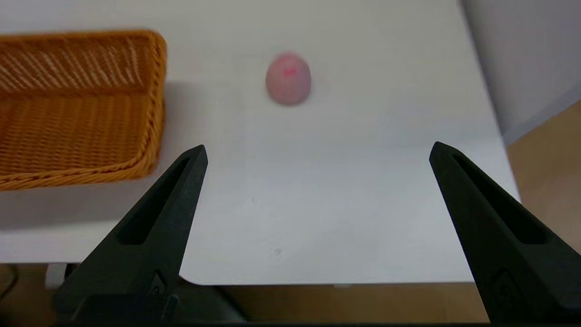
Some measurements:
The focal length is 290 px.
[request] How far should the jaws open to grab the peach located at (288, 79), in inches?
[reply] About 2 in across.
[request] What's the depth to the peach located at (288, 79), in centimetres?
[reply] It's about 36 cm away.
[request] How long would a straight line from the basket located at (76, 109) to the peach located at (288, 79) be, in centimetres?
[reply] Looks like 28 cm.
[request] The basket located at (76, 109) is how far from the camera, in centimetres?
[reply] Approximately 39 cm.
